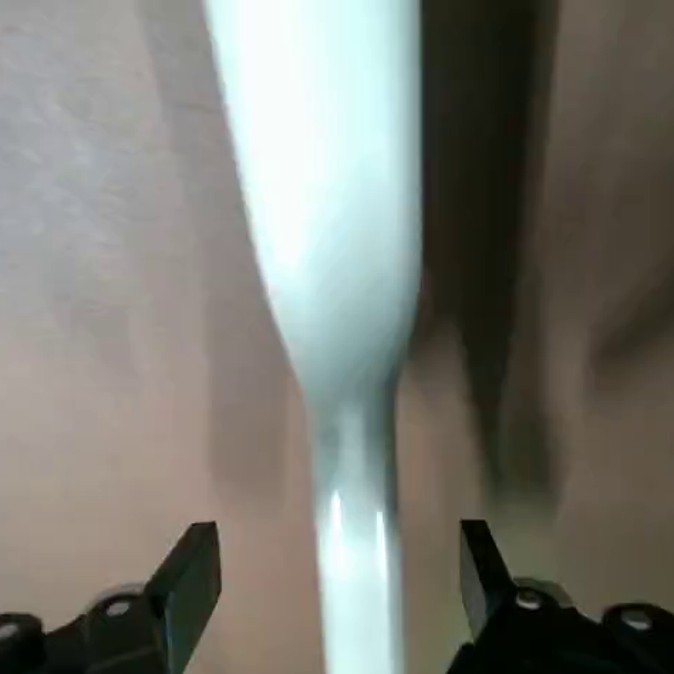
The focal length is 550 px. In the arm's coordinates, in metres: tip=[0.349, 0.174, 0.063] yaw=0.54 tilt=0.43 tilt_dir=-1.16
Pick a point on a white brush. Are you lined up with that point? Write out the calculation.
White brush: pixel (319, 74)
Spot straight below the gripper: (342, 536)
Error right in the image ≈ 0.000 m
Error up in the image ≈ 0.118 m
Image right, in the arm's axes = (cos(yaw), sin(yaw)) = (cos(0.54), sin(0.54)) = (0.858, 0.514)
Image up, in the arm's axes = (-sin(yaw), cos(yaw)) = (-0.514, 0.858)
Move = error right · image right + error up · image up = 0.000 · (0.858, 0.514) + 0.118 · (-0.514, 0.858) = (-0.061, 0.101) m
Goal = tip + move = (0.349, 0.174) + (-0.061, 0.101) = (0.288, 0.275) m
Distance to move = √((-0.061)² + 0.101²) = 0.118 m
Lined up (within 0.02 m)? 0.118 ≥ 0.02, so no
